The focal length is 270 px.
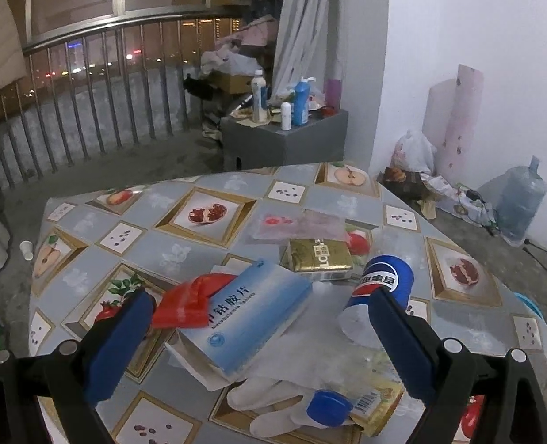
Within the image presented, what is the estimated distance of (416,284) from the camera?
12.59 inches

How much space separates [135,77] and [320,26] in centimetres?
145.3

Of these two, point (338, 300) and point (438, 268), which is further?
point (438, 268)

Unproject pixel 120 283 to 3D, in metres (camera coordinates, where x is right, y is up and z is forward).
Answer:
(-0.197, -0.081, 0.305)

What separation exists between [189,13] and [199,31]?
18.1 centimetres

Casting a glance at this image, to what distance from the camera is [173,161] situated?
170.4 cm

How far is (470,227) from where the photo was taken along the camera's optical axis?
1.180 metres

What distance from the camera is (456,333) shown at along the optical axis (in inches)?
9.99

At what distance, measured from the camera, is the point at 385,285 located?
232 mm

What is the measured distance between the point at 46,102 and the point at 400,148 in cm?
249.6

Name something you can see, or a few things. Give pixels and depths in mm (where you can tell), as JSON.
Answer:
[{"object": "plastic bottle", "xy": [358, 311], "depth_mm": 218}, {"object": "white glove", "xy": [273, 400], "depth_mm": 208}, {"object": "bench", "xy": [285, 144], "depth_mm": 964}, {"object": "blue basket", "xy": [529, 305]}]

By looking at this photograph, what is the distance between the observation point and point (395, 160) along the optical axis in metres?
1.480

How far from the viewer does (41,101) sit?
4.313 ft

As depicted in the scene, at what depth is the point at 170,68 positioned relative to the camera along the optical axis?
5.965 feet

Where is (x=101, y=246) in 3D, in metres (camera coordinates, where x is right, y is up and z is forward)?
(-0.262, -0.039, 0.356)

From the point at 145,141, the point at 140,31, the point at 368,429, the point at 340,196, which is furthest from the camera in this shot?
the point at 145,141

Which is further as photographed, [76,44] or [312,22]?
[76,44]

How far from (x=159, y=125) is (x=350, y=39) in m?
1.633
